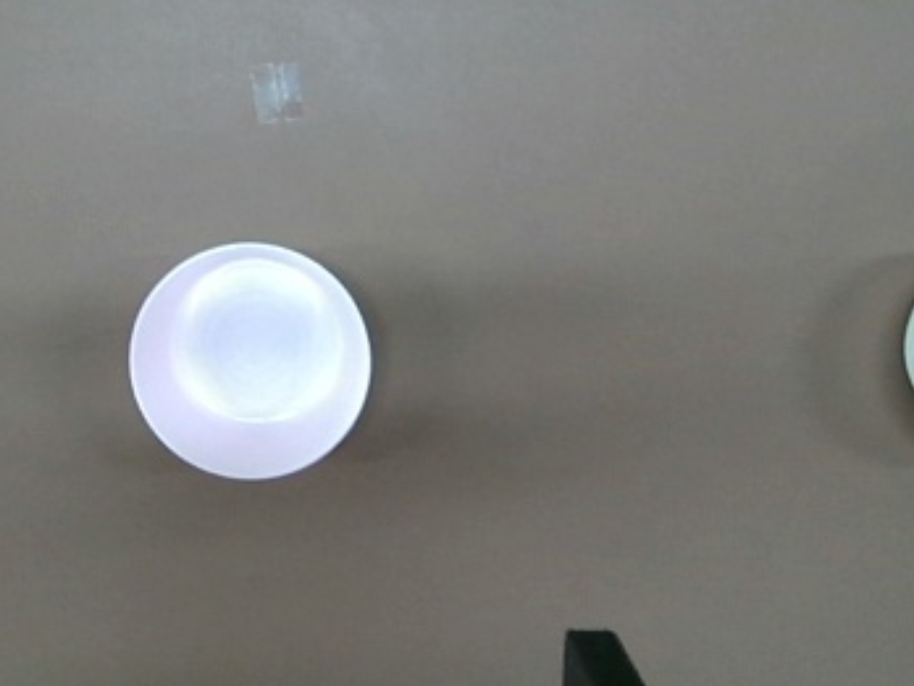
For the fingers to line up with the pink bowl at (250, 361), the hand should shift 33 millimeters left.
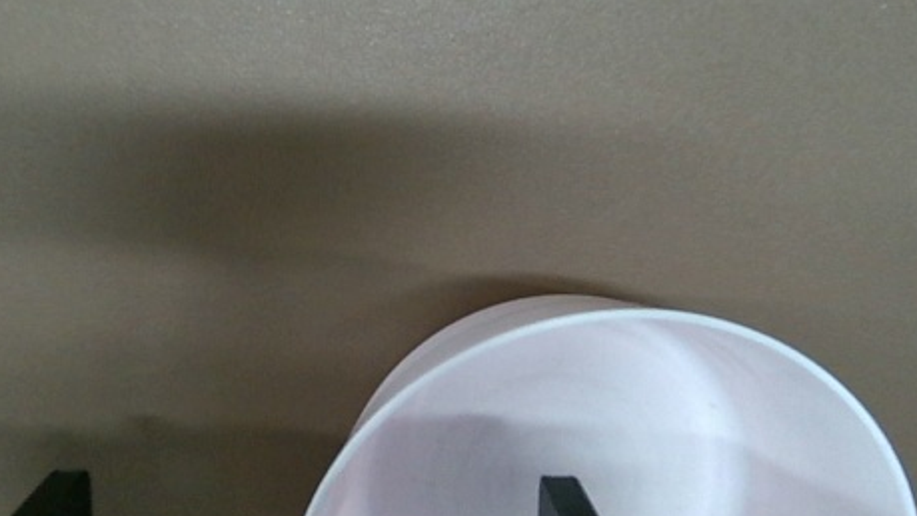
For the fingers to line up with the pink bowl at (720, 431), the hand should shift 94 millimeters right.
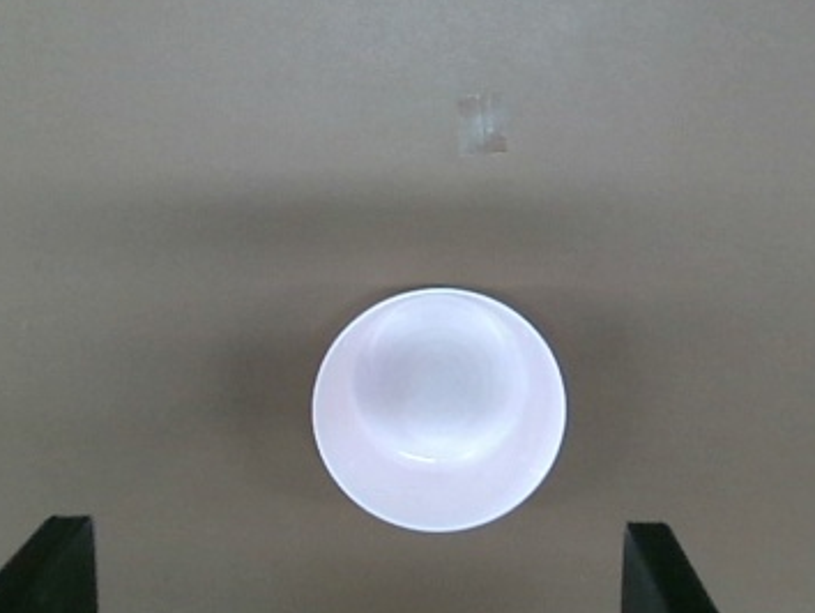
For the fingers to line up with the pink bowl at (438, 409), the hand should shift 20 millimeters right.
